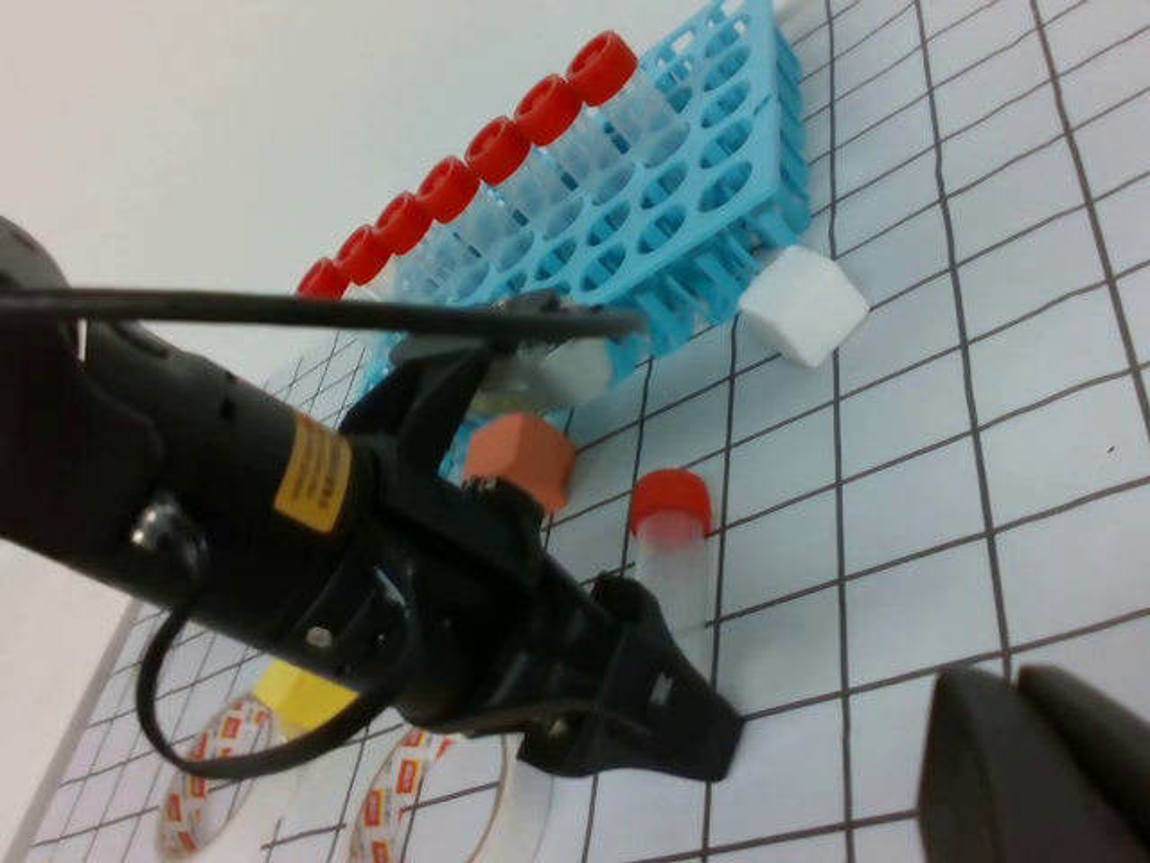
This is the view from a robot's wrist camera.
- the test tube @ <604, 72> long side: 5.9 cm
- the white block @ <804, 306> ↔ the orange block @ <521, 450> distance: 13.0 cm
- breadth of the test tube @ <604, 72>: 2.4 cm
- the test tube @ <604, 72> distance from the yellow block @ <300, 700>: 29.4 cm
